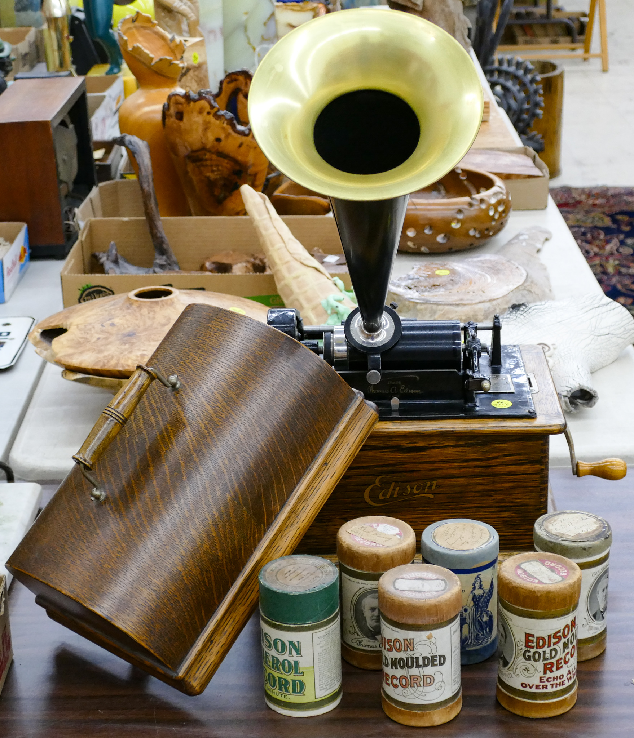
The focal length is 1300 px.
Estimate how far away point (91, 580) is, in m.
0.99
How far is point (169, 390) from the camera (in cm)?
104.6
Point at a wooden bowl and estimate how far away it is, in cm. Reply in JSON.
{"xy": [428, 211], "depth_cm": 179.9}
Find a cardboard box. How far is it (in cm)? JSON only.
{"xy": [188, 255], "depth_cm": 176.6}
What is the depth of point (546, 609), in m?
0.98
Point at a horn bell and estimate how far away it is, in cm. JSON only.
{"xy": [366, 105], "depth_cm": 106.6}
